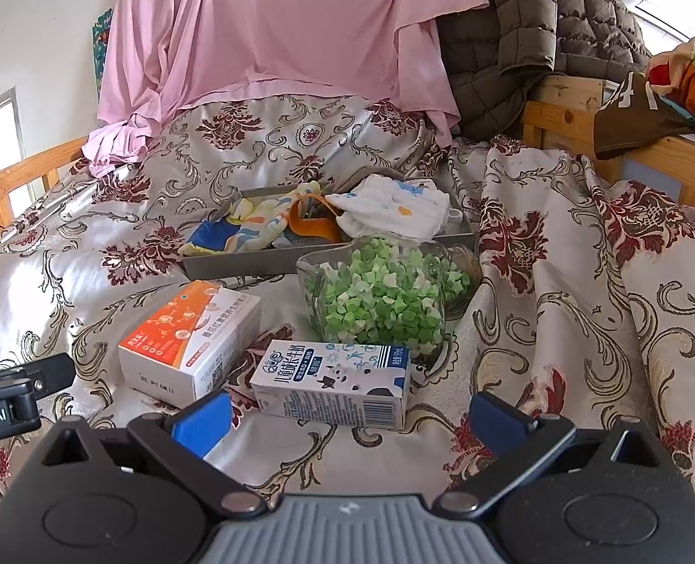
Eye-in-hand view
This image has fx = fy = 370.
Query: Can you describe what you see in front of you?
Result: I see a bed with a patterned cover, and on it are an orange and white box, a blue and white carton, and a clear container full of small green pieces. Behind them is a grey tray holding cloths and other items. Pink fabric and a dark quilted item hang at the back, and my gripper is at the bottom of the view.
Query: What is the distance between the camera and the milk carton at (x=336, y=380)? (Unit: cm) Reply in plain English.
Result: The milk carton at (x=336, y=380) appears at a camera distance of 25 cm.
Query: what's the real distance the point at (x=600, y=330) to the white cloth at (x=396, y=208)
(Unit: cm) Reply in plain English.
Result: The vector from the point at (x=600, y=330) to the white cloth at (x=396, y=208) has a length of 25 cm.
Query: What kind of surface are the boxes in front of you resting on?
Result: They are resting on a pale fabric cover with a dark red floral and scroll pattern.
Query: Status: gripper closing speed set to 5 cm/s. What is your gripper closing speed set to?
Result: 5 cm/s.
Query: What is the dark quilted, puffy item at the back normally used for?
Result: Keeping someone warm.
